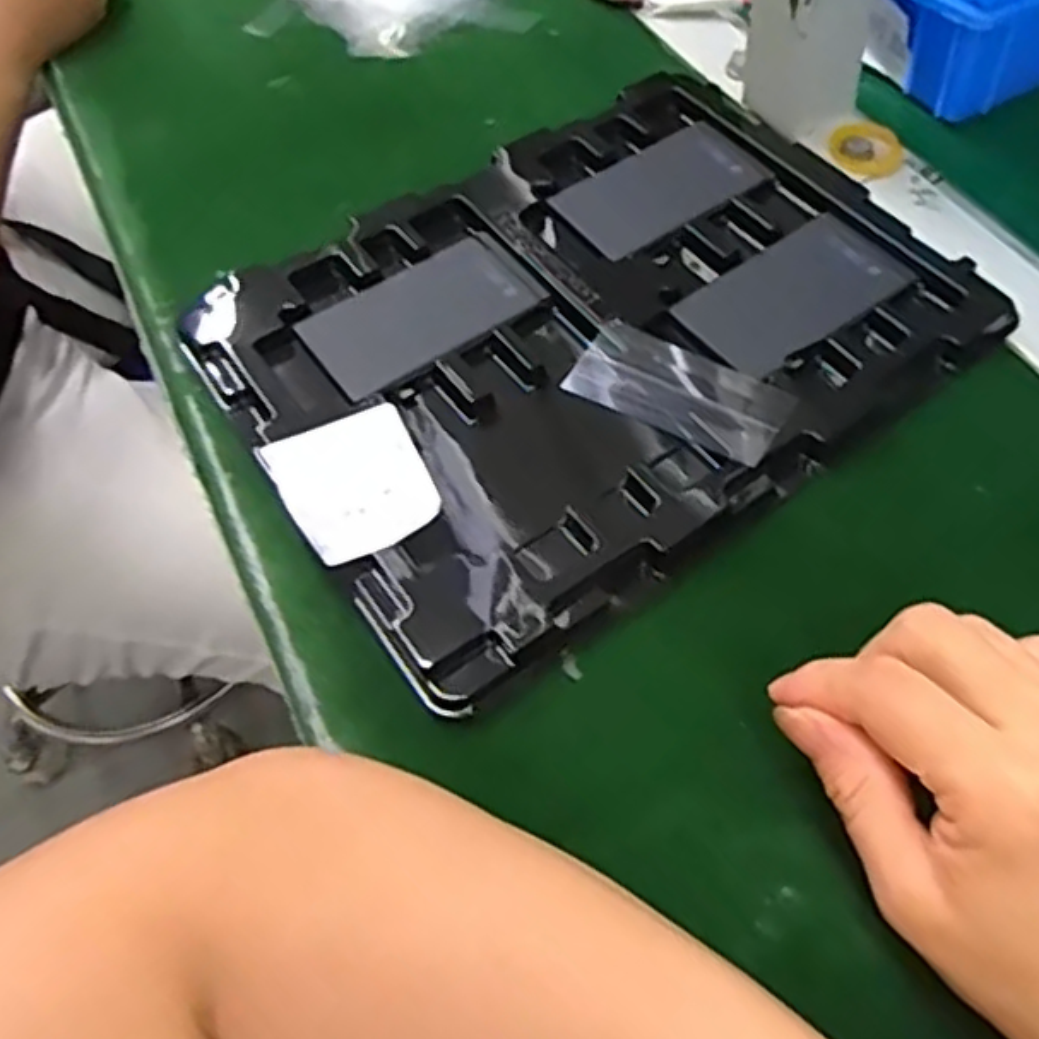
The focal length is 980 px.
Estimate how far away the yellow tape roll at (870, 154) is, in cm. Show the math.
Endpoints: (827, 150), (905, 150)
Physical size ≈ 3.7 cm
Size in the image = 905 - 827 = 78 px
Distance from the camera = focal length * physical size / size in the image = 980 * 3.7 / 78 = 46.5 cm
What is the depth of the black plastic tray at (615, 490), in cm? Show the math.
Endpoints: (389, 658), (971, 265)
Physical size ≈ 28.6 cm
Size in the image = sqrt((971 - 389)^2 + (658 - 265)^2) = 702 px
Distance from the camera = focal length * physical size / size in the image = 980 * 28.6 / 702 = 39.9 cm
